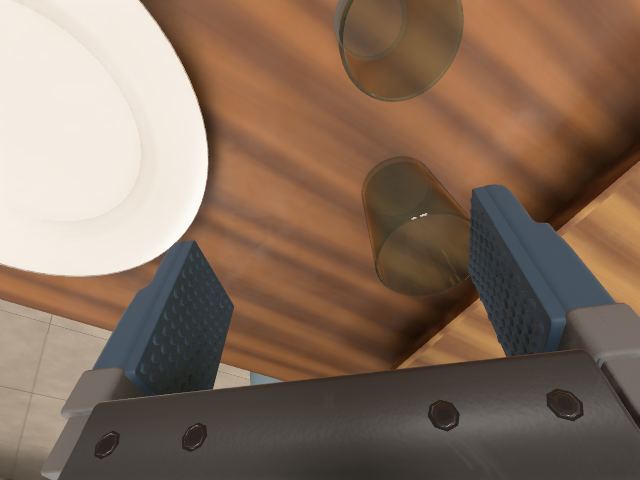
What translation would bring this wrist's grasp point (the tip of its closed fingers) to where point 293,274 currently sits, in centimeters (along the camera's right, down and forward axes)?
(-3.4, 3.1, 24.5)

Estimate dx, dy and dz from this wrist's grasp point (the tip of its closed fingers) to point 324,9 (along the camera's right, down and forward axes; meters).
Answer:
(-0.003, -0.161, 0.107)

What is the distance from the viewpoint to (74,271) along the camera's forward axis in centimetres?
33.7

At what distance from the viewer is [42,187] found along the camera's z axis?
11.74 inches

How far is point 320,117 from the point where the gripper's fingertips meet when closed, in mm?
181

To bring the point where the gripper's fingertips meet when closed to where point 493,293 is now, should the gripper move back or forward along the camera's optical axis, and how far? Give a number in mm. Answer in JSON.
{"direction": "back", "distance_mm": 25}

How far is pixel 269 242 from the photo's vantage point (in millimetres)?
350

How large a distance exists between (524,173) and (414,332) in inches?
8.85

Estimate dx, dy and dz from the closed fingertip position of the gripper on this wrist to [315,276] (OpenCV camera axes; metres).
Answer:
(-0.011, 0.033, 0.249)

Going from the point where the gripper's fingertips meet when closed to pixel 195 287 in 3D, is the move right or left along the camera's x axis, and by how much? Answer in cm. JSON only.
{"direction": "left", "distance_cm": 4.9}

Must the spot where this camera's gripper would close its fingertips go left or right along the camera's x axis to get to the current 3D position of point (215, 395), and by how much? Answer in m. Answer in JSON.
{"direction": "left", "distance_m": 0.026}

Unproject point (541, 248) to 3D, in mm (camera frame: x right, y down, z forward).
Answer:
(53, 2, 85)

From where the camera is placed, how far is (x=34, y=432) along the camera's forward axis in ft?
6.675

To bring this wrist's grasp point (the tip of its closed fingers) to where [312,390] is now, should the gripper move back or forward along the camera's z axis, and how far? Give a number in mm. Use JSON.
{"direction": "back", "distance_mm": 66}

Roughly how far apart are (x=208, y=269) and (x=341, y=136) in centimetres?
19.5

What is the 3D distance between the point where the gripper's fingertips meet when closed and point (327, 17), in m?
0.192

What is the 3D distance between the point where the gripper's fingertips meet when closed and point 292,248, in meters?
0.227

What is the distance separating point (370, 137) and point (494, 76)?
0.102 metres

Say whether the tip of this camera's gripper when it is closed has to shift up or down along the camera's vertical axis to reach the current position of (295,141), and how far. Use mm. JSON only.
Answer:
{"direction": "up", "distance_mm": 87}

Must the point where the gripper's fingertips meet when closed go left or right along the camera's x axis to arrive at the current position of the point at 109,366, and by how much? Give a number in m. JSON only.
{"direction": "left", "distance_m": 0.059}
